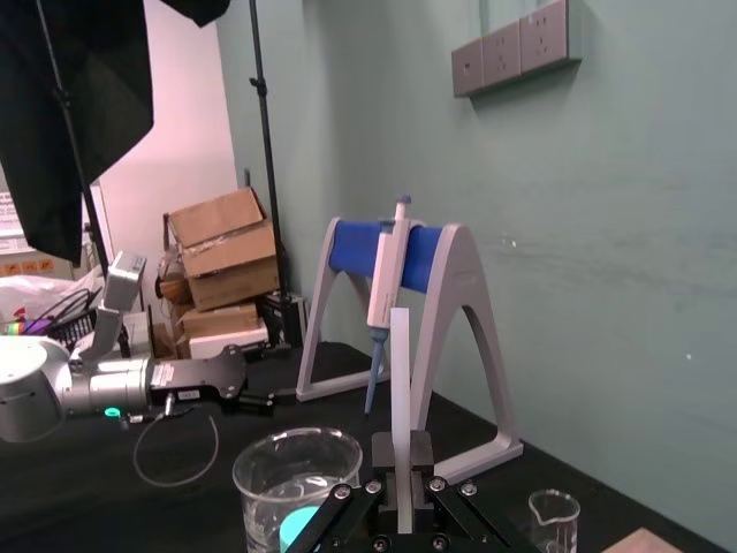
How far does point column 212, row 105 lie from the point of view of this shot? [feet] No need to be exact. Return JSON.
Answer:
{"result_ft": 8}
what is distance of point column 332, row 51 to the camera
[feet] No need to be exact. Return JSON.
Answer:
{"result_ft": 4}
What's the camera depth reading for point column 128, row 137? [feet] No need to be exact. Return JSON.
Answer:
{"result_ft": 4}
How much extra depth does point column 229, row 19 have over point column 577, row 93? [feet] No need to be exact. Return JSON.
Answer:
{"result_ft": 5}
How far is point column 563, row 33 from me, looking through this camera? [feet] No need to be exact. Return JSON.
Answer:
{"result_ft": 2}
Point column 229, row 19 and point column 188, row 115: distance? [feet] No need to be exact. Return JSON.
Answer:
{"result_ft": 2}
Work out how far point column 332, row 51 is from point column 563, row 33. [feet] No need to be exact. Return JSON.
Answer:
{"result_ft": 3}
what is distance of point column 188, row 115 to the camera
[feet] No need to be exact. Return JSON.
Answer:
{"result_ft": 8}
